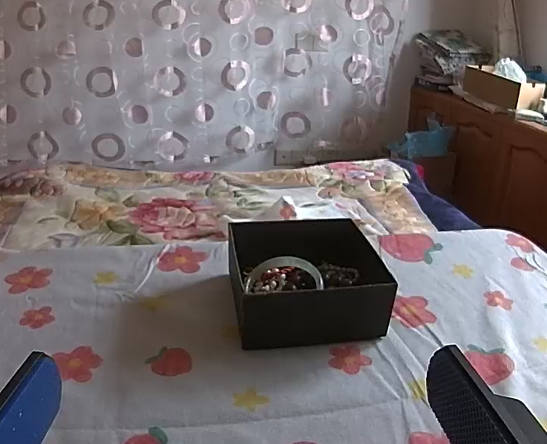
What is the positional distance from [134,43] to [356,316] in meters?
1.901

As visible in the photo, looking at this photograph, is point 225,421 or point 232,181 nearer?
point 225,421

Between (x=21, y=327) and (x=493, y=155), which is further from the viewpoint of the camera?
(x=493, y=155)

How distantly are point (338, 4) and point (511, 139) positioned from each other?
103.5 cm

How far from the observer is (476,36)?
7.078 ft

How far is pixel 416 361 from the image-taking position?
0.346 meters

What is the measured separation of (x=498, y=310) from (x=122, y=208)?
1.030 meters

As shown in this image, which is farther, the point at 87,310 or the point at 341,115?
the point at 341,115

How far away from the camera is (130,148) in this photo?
6.849ft

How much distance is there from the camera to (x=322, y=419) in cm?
29.2

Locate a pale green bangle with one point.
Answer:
[283,273]

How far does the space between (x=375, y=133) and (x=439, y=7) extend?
2.609 feet

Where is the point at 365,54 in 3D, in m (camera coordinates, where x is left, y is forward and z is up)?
(-0.466, 2.144, 0.834)

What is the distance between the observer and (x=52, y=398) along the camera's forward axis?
0.101 m

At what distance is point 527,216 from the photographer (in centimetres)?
157.6

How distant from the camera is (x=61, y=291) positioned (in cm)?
41.1

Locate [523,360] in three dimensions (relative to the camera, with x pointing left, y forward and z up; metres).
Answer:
(-0.219, 0.342, -0.119)

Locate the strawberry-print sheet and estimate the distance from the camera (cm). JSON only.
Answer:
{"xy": [246, 433], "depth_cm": 27.8}

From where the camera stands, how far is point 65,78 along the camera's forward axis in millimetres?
1872
